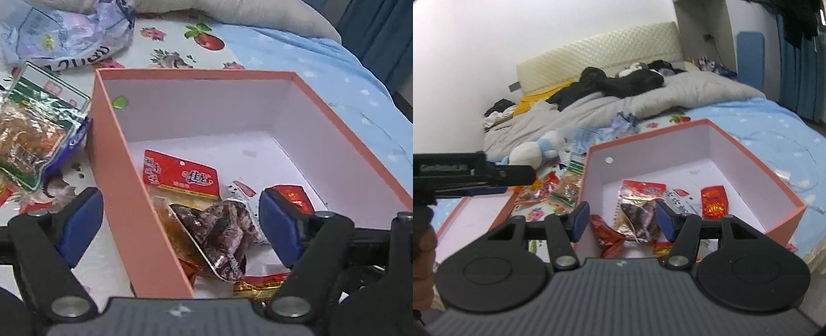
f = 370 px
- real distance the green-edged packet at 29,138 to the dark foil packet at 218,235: 23.9 centimeters
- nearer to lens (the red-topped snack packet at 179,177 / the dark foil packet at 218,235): the dark foil packet
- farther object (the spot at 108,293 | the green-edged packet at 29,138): the green-edged packet at 29,138
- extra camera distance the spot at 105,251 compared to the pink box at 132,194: 5.6 centimeters
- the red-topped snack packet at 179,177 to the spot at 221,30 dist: 48.8 centimeters
